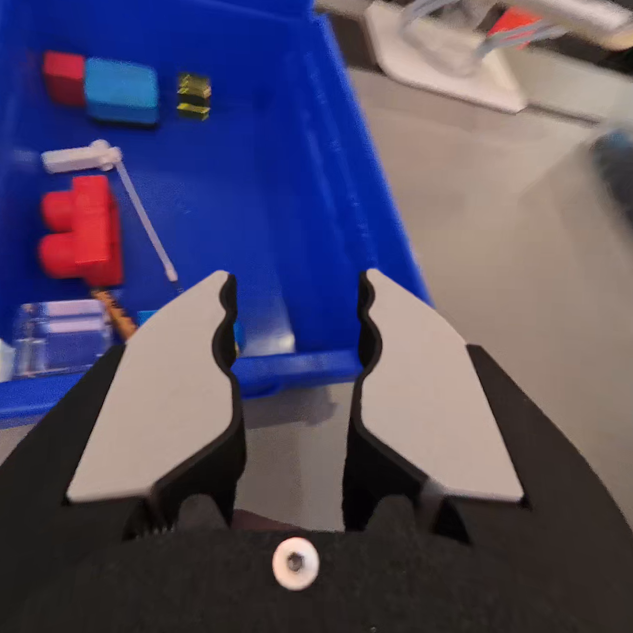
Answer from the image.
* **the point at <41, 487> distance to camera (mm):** 61
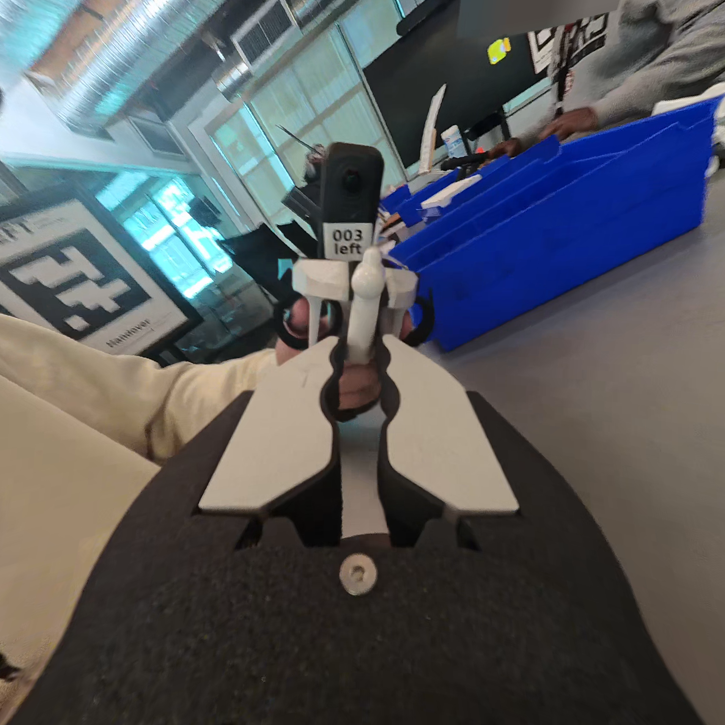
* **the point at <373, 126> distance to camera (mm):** 4397
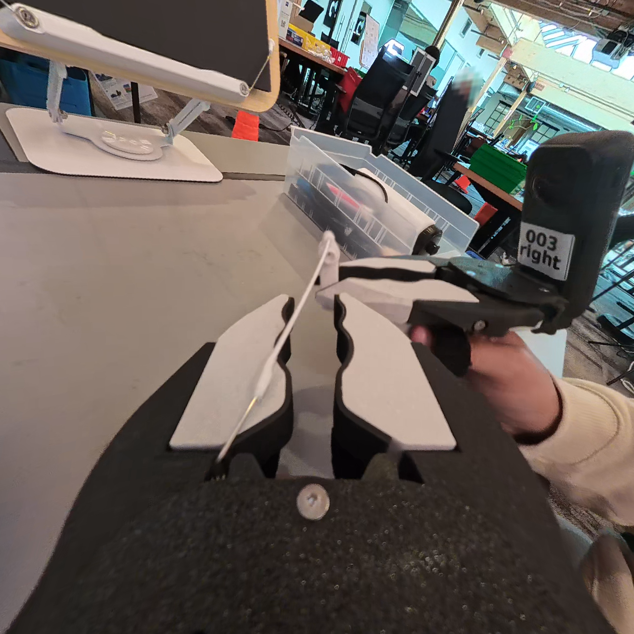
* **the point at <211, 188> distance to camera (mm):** 404
